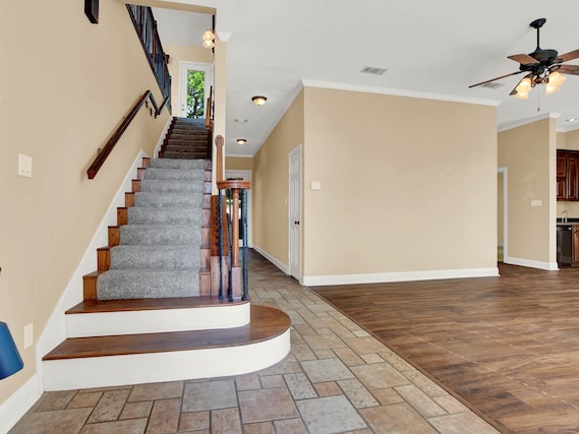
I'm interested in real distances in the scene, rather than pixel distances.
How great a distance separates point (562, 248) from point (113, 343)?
8.25 meters

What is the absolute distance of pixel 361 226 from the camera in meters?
4.78

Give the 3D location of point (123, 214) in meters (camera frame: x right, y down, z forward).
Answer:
(-1.71, -0.02, 3.04)

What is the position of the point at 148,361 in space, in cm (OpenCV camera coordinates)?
(-86, 87, 180)

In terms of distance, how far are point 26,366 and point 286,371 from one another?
1469 millimetres

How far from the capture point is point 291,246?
5.26 m

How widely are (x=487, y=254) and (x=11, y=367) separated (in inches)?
244

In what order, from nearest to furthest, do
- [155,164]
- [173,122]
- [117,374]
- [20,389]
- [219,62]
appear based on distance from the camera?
1. [20,389]
2. [117,374]
3. [219,62]
4. [155,164]
5. [173,122]

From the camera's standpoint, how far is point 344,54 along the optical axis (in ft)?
12.7

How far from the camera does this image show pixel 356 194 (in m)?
4.76

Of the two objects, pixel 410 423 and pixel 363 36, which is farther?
pixel 363 36

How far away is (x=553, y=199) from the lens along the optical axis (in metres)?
6.07

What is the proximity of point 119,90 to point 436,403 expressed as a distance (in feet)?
12.5

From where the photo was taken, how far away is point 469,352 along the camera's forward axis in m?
2.36

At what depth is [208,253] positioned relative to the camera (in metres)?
2.69

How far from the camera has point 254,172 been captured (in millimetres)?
9513

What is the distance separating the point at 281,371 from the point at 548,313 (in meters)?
3.08

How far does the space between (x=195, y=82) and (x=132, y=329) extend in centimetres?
807

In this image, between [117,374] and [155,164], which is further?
[155,164]

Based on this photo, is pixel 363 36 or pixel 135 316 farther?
pixel 363 36

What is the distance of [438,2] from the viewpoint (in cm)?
297

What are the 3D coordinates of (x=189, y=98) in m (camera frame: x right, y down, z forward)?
(-2.82, -3.36, 8.45)

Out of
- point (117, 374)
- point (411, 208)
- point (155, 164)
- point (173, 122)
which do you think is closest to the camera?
point (117, 374)
